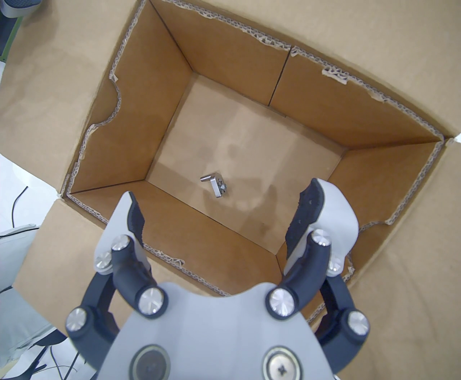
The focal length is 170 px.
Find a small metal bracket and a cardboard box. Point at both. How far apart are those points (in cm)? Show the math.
Small metal bracket: pixel (218, 185), depth ≈ 28.9 cm
Cardboard box: pixel (177, 126), depth ≈ 30.4 cm
Gap in the image plane ≈ 12.9 cm
Depth gap = 30.4 - 28.9 = 1.5 cm
Total distance = √(gap in the image plane² + depth gap²) = √(12.9² + 1.5²) = 13.0 cm
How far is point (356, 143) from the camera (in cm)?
23.4
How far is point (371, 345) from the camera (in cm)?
13.2
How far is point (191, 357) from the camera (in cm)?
4.5
